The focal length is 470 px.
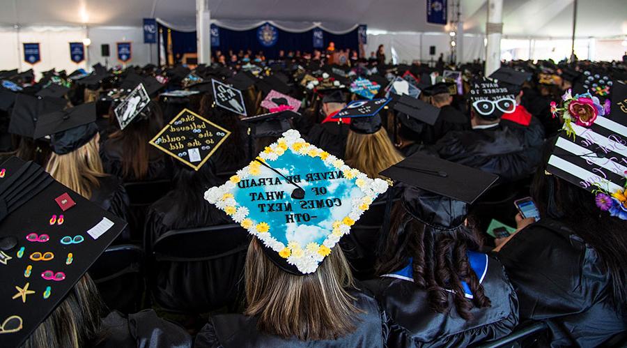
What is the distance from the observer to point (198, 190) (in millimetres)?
2736

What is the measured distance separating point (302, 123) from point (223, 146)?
1.82m

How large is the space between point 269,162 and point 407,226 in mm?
569

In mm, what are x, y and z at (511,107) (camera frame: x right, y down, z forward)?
(1844, -616, 4359)

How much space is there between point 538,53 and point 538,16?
13.0 ft

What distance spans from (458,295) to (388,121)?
4.12 meters

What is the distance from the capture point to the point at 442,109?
17.8 feet

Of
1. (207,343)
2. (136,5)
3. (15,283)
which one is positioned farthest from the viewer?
(136,5)

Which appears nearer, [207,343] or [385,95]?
[207,343]

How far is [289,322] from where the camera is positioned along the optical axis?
1355 mm

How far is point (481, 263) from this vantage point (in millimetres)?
1672

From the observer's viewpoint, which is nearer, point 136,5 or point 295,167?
point 295,167

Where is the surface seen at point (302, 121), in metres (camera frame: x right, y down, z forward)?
(-0.15, -0.67, 6.02)

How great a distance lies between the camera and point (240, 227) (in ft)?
8.16

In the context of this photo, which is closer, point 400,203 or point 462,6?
point 400,203

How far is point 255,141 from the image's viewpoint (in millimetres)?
3520

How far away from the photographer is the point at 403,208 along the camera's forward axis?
1750 millimetres

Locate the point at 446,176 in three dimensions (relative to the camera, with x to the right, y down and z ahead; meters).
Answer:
(0.51, 0.01, 1.81)

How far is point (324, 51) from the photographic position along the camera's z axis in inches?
1039

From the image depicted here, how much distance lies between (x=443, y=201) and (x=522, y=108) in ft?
12.6

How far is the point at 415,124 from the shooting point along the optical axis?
452cm

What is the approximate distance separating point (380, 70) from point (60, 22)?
15.4 metres

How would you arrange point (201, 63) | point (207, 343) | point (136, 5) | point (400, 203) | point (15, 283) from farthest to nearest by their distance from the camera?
point (136, 5) → point (201, 63) → point (400, 203) → point (207, 343) → point (15, 283)
